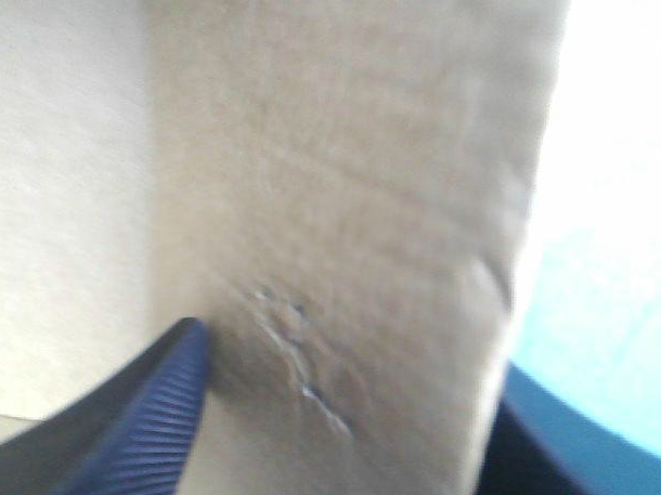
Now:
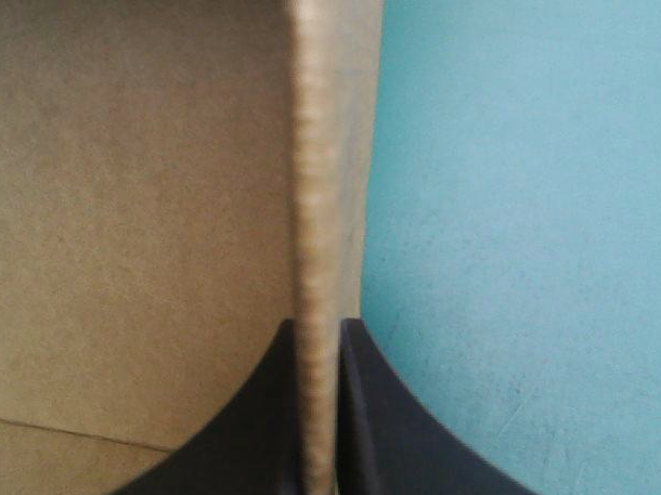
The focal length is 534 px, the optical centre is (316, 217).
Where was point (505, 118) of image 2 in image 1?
out of view
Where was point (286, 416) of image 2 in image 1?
on the gripper
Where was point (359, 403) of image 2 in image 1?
on the gripper
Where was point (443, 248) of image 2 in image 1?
out of view
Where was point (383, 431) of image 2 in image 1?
on the gripper
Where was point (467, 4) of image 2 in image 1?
out of view
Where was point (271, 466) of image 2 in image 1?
on the gripper
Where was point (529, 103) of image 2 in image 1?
out of view
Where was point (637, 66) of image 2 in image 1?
out of view
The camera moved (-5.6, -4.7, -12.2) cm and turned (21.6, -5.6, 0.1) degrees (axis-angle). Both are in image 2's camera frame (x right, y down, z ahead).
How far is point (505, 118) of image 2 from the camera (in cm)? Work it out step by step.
In image 1: out of view, so can't triangulate
Estimated depth ~ 38.6 cm
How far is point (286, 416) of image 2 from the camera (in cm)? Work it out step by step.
In image 1: it moves with the camera, so can't triangulate
Estimated depth ~ 8.0 cm
